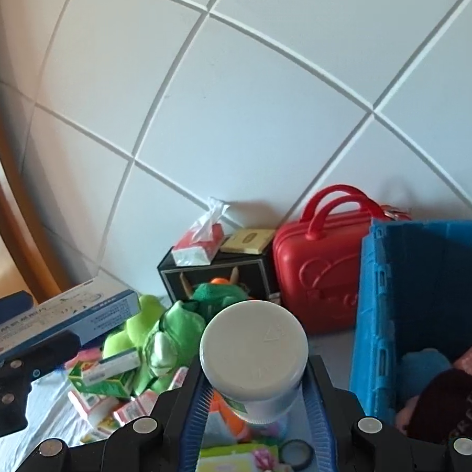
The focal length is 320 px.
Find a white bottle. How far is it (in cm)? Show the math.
Position in the image: (254, 355)
Edges: (218, 391), (299, 324)
Size in pixels = sqrt((299 - 218)**2 + (391 - 324)**2) = 105 px
True size ~ 3.3 cm
Distance = focal length * true size / size in pixels = 320 * 3.3 / 105 = 10.1 cm
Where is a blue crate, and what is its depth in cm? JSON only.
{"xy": [374, 340], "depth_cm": 27.5}
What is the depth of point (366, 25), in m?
0.48
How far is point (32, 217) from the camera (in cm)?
86.0
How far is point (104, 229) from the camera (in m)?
0.92
